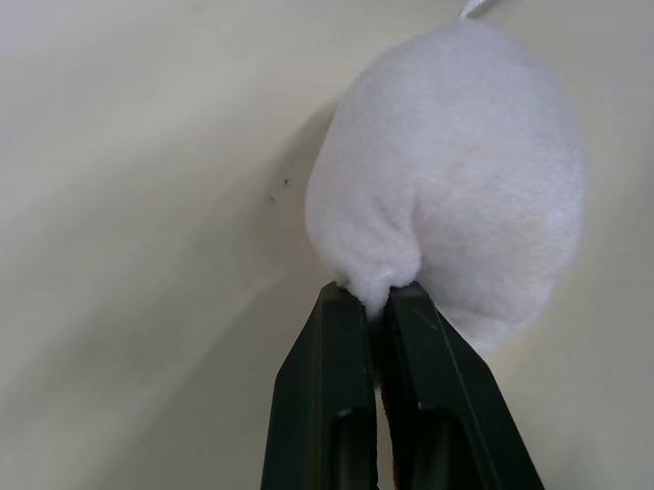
the spot at (145, 365) z distance from camera (mm): 108
the spot at (484, 177) distance from lens (mm): 77
camera-to-spot at (362, 155) distance (mm): 79
the spot at (478, 241) camera depth (mm): 81
the spot at (412, 295) to the spot at (216, 315) dist (mm): 62
foreground pick, the spot at (412, 295) vs the spot at (216, 315): spot at (412, 295)
point-to-point distance the spot at (122, 325)–the spot at (362, 155) (mm): 86
the spot at (122, 325) range from camera (mm): 115
